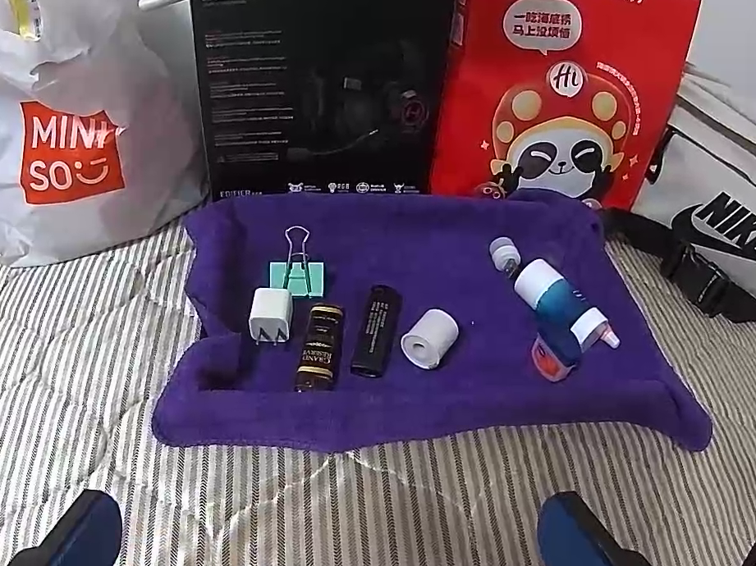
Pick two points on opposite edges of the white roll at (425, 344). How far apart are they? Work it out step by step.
Real span ≈ 4.2 cm
Edge pixels: (410, 361), (451, 317)
Span in pixels = √((451 - 410)² + (361 - 317)²) = 60 px
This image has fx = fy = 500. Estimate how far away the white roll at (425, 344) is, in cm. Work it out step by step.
Depth = focal length × real span / span in pixels = 500 × 4.2 / 60 = 35.0 cm
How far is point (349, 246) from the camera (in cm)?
42.2
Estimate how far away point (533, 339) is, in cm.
36.4
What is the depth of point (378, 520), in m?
0.281
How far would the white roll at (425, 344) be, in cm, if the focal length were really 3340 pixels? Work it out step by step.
Depth = focal length × real span / span in pixels = 3340 × 4.2 / 60 = 233.8 cm
